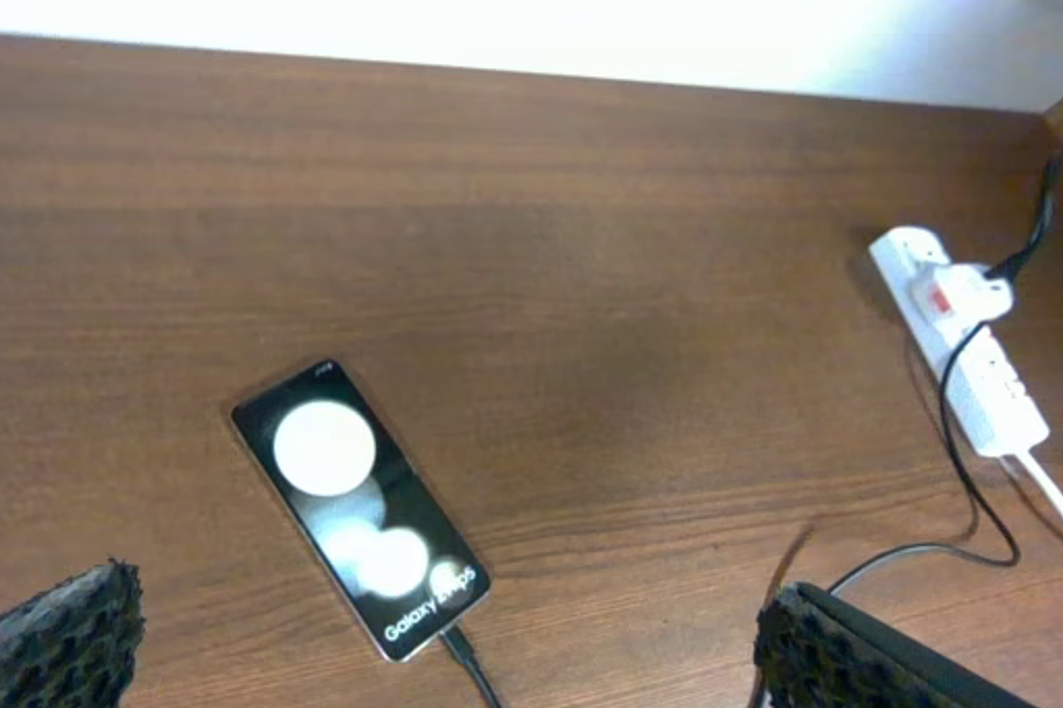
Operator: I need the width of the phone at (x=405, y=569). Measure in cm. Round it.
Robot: Roughly 7 cm.
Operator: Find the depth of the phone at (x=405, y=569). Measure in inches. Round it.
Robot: I'd estimate 14 in.
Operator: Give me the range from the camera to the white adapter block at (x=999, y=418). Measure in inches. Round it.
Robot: Estimated at 21 in.
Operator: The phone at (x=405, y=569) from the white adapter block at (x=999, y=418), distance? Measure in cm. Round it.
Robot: The distance is about 48 cm.
